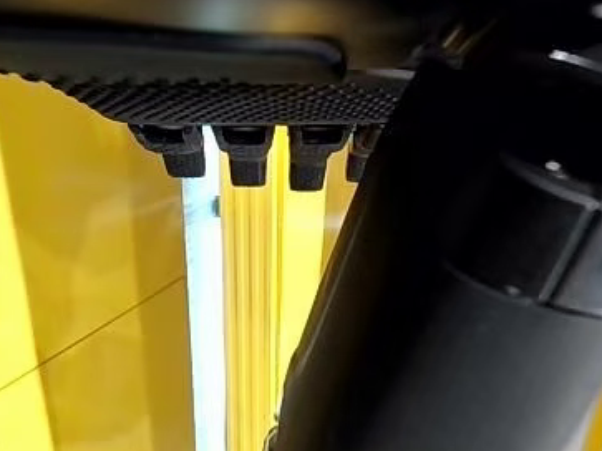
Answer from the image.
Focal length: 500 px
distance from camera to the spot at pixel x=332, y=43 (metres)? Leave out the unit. 0.060
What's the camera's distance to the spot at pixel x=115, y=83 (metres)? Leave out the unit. 0.078
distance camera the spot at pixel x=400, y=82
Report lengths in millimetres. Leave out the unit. 87
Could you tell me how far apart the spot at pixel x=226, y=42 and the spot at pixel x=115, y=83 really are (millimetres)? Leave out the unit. 27
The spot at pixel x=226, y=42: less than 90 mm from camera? yes
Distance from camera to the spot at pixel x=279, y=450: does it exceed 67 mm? yes
